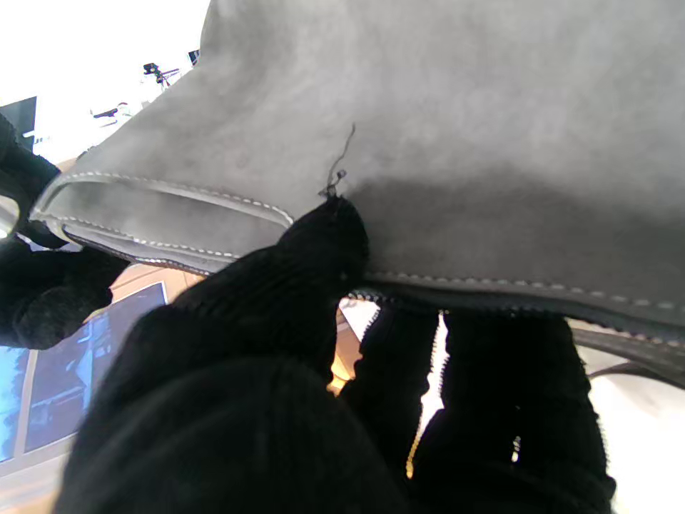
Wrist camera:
(1) What distance separates the spot at pixel (x=638, y=194) from the camera, in cm? Round it. Tell me briefly.
Solution: From the lens, the spot at pixel (x=638, y=194) is about 9 centimeters away.
(2) What distance separates the spot at pixel (x=639, y=440) from the camera, in cm? Round it. Tell me briefly.
Solution: From the lens, the spot at pixel (x=639, y=440) is about 14 centimeters away.
(3) What distance separates the spot at pixel (x=534, y=38) from the camera, in cm? Round it. Tell me briefly.
Solution: From the lens, the spot at pixel (x=534, y=38) is about 11 centimeters away.
